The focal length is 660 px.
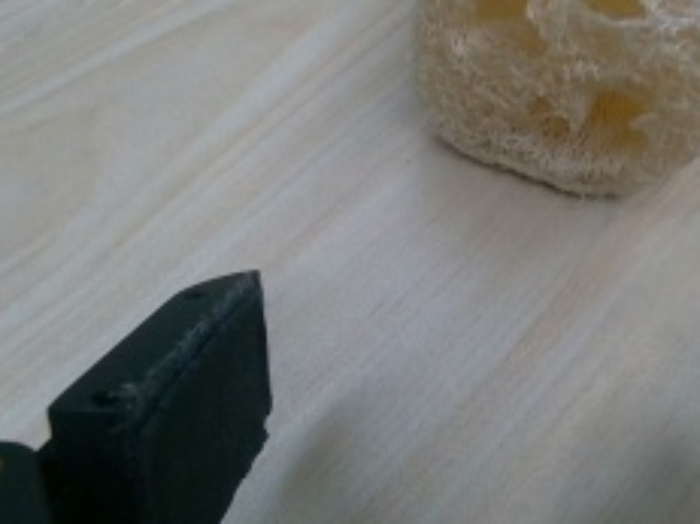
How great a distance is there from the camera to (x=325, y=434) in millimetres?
120

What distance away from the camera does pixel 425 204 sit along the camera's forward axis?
0.460 feet

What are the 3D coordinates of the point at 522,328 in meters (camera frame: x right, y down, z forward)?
(0.033, 0.013, 0.124)

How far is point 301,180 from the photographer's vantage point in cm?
14.8

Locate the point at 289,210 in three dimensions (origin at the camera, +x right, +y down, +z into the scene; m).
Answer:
(-0.012, -0.011, 0.144)

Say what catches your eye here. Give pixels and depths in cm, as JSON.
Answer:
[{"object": "sponge", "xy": [595, 40], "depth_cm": 10.1}]

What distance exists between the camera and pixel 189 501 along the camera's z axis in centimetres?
7.5

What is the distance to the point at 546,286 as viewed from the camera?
127 mm

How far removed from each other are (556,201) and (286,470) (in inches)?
2.99

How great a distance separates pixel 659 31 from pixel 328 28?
0.311ft

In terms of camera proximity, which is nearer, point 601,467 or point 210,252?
point 601,467

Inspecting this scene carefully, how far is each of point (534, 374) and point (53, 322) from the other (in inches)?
3.68

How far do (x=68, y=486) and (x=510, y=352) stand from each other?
0.256 ft

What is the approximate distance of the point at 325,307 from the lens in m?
0.132

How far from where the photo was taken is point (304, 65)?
16.5cm

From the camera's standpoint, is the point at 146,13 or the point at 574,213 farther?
the point at 146,13

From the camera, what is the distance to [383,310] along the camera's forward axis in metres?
0.130

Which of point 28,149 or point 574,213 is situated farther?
point 28,149
